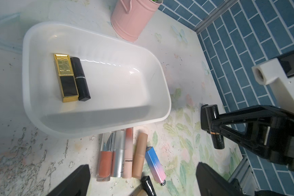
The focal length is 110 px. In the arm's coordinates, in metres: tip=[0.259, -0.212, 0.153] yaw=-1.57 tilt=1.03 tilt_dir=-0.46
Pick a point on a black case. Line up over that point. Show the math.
Black case: pixel (80, 80)
Going straight down, the gripper lands at: (94, 160)
Offset right in the image ~ -0.050 m
Offset up in the image ~ 0.120 m
Image right, in the arm's axes = (cos(yaw), sin(yaw)) = (cos(-1.57), sin(-1.57)) = (0.001, -1.000)
Image up, in the arm's axes = (-sin(yaw), cos(yaw)) = (1.000, 0.001)
Move = offset right * image right + offset up * image up = -0.050 * (0.001, -1.000) + 0.120 * (1.000, 0.001) = (0.120, 0.050) m
Target = tip + move = (0.259, -0.212) + (0.120, 0.050) = (0.379, -0.162) m
Distance to move = sqrt(0.120**2 + 0.050**2) = 0.130 m
Lined up already (within 0.02 m)? 0.130 >= 0.02, so no
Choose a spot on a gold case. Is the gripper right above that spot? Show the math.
Gold case: pixel (65, 77)
Going straight down, the gripper lands at: (94, 160)
Offset right in the image ~ -0.073 m
Offset up in the image ~ 0.118 m
Image right, in the arm's axes = (cos(yaw), sin(yaw)) = (cos(-1.57), sin(-1.57)) = (0.001, -1.000)
Image up, in the arm's axes = (-sin(yaw), cos(yaw)) = (1.000, 0.001)
Move = offset right * image right + offset up * image up = -0.073 * (0.001, -1.000) + 0.118 * (1.000, 0.001) = (0.118, 0.073) m
Target = tip + move = (0.259, -0.212) + (0.118, 0.073) = (0.377, -0.139) m
Distance to move = sqrt(0.118**2 + 0.073**2) = 0.139 m
Lined up (within 0.02 m)? 0.139 >= 0.02, so no
